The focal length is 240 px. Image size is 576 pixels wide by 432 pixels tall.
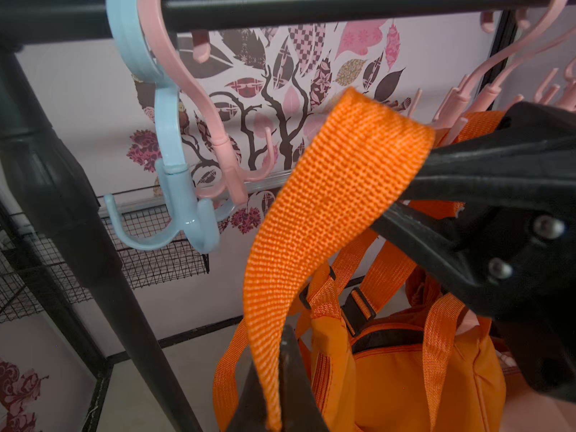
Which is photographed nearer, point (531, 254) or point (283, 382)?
point (283, 382)

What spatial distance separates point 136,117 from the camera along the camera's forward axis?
0.450m

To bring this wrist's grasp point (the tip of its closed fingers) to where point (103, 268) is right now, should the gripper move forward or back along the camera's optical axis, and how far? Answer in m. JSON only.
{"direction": "forward", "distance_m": 0.048}

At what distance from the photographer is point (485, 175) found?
3.22 inches

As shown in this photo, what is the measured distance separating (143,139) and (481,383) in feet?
2.063

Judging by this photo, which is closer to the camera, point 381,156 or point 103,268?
point 381,156

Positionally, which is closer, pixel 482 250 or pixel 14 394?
pixel 482 250

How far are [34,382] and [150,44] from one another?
701 mm

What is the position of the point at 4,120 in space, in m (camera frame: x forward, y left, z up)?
(0.094, 0.122, 0.038)

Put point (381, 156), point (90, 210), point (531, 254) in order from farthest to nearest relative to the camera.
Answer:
point (90, 210) > point (531, 254) > point (381, 156)

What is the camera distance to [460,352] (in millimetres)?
292

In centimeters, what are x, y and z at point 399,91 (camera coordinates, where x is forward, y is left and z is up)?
(64.3, -28.9, 30.6)

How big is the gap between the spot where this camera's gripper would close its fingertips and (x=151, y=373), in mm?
169

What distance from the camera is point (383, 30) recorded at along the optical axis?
549 millimetres

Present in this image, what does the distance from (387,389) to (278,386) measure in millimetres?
378

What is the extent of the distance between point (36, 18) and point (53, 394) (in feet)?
2.413

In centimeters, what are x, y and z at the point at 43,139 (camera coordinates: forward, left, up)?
(10.6, 11.7, 3.4)

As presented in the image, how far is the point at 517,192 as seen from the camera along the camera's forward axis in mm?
79

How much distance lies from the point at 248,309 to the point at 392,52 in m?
0.697

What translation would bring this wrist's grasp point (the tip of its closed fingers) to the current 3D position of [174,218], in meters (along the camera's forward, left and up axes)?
(0.054, 0.067, 0.046)

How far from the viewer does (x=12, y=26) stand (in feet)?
0.279

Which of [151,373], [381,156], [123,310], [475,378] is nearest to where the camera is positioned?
[381,156]

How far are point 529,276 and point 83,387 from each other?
0.889 metres

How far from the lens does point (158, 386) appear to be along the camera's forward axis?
0.689 ft

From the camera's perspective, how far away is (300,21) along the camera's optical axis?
0.123 meters

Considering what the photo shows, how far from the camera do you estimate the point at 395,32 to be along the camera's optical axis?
56.2 cm

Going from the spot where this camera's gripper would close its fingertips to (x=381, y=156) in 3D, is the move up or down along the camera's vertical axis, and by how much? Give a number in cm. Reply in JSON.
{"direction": "up", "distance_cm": 6.1}
